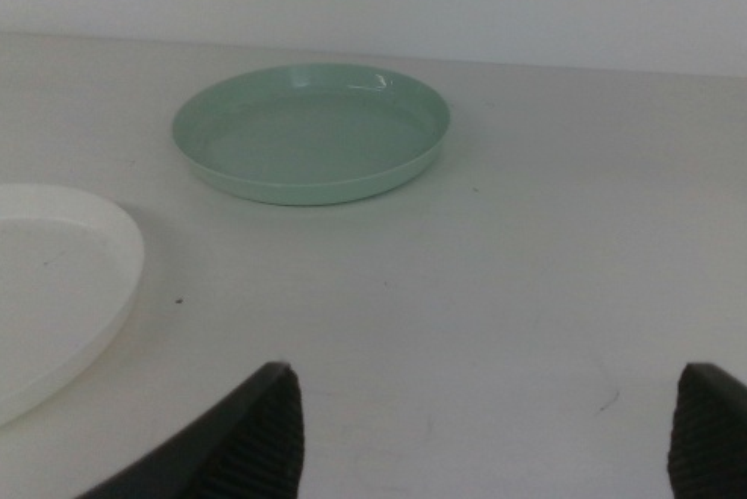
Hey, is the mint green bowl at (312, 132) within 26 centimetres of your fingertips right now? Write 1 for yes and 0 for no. 0
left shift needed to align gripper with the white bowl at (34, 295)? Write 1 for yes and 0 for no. 1
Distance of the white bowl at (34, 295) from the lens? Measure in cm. I'd say 33.8 centimetres.
